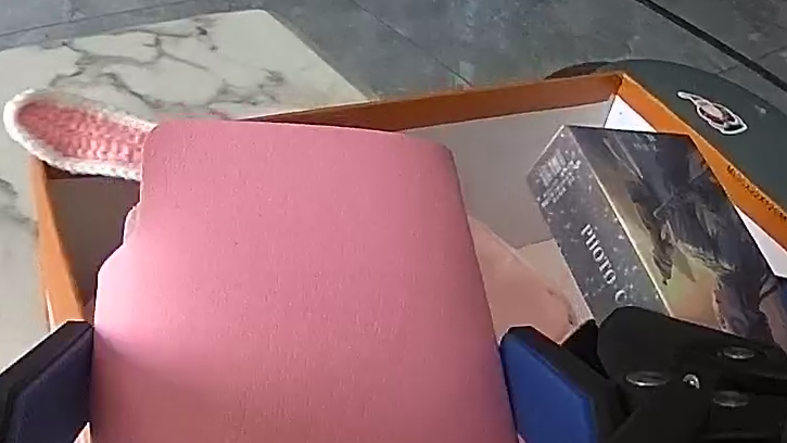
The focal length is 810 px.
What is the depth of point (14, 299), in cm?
36.1
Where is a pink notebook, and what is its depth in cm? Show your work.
Position in the image: (297, 358)
Opposite edges: (95, 353), (495, 345)
Size in the image = √((495 − 95)² + (353 − 345)²) = 400 px
Actual size ≈ 6.8 cm
Distance = focal length × actual size ÷ size in the image = 810 × 6.8 ÷ 400 = 13.8 cm
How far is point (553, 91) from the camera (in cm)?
37.4
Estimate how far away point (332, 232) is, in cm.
14.4
